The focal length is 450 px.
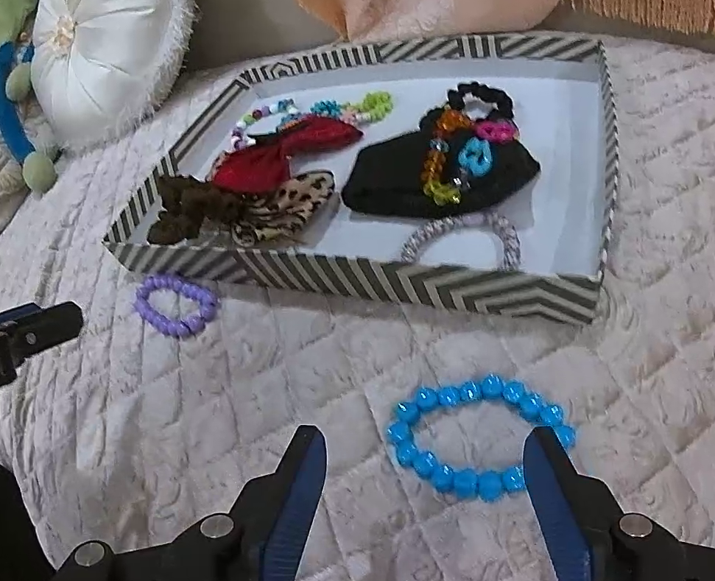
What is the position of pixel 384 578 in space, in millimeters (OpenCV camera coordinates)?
(7, 107, 146)

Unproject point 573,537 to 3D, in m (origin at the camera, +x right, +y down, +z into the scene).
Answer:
(0.039, 0.046, 0.069)

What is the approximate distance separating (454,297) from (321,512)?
109mm

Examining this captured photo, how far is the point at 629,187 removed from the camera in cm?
22.1

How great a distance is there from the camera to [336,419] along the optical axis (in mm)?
196

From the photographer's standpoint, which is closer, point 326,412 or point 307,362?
point 326,412

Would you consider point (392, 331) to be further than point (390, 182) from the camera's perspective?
No

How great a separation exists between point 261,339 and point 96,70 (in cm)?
50.4

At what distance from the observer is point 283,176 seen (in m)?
0.290

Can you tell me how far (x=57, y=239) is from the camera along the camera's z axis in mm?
428

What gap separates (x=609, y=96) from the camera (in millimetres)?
224

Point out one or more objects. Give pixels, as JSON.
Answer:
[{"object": "bright blue faceted-bead bracelet", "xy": [481, 440]}, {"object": "silvery hair tie", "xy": [466, 241]}]

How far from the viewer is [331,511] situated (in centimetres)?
17.0

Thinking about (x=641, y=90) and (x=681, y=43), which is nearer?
(x=641, y=90)

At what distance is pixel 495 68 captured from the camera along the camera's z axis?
0.317 metres

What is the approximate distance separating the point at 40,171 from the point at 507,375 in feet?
2.368

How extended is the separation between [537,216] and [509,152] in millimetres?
42

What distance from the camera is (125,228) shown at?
32.2cm
